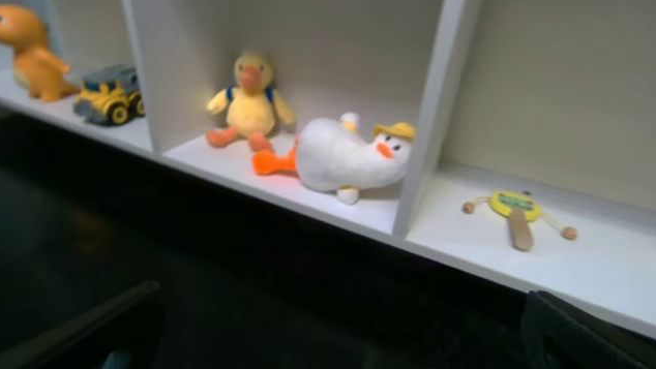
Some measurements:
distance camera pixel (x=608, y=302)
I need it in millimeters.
Depth: 271 millimeters.
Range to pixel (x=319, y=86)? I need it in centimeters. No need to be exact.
Maybe 47 centimeters.
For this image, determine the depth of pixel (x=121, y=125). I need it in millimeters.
Looks like 482 millimeters.
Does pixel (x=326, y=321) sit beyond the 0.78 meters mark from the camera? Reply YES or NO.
NO
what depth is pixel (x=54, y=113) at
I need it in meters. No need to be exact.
0.51 meters.
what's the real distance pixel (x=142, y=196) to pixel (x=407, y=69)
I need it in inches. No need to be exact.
About 16 inches, straight-line.
